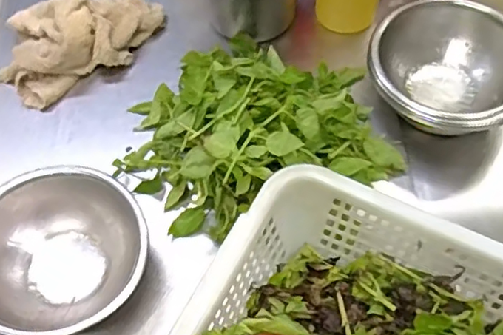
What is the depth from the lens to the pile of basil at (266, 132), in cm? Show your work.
Opposite edges: (114, 167), (363, 72)
Actual span parallel to the image plane ≈ 25.4 cm
Span in the image = √((363 − 114)² + (167 − 72)²) = 267 px
Focal length ≈ 570 px
Distance = focal length × actual span / span in the image = 570 × 25.4 / 267 = 54.2 cm
